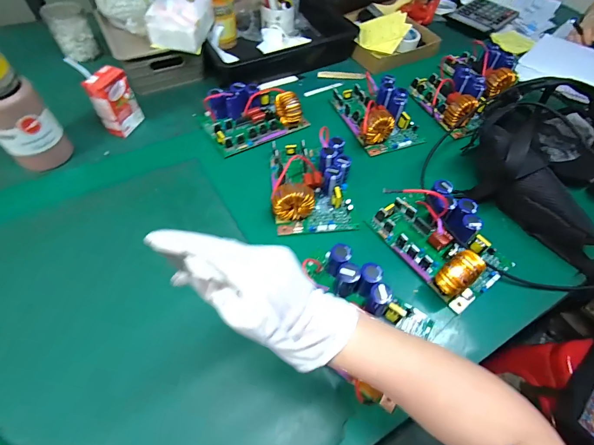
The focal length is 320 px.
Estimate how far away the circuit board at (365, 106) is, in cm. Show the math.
Endpoints: (336, 112), (407, 91)
Physical span: about 15.4 cm
Span in pixels = sqrt((407 - 336)^2 + (112 - 91)^2) = 74 px
Depth = focal length * physical span / span in pixels = 320 * 15.4 / 74 = 66.6 cm
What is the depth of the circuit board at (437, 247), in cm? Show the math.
Endpoints: (390, 190), (486, 291)
Physical span: about 21.5 cm
Span in pixels = sqrt((486 - 390)^2 + (291 - 190)^2) = 139 px
Depth = focal length * physical span / span in pixels = 320 * 21.5 / 139 = 49.5 cm
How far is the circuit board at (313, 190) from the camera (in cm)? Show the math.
Endpoints: (323, 126), (323, 232)
Physical span: about 18.2 cm
Span in pixels = 232 - 126 = 106 px
Depth = focal length * physical span / span in pixels = 320 * 18.2 / 106 = 54.9 cm
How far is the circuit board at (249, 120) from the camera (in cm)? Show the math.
Endpoints: (204, 128), (296, 95)
Physical span: about 19.9 cm
Span in pixels = sqrt((296 - 204)^2 + (128 - 95)^2) = 98 px
Depth = focal length * physical span / span in pixels = 320 * 19.9 / 98 = 65.0 cm
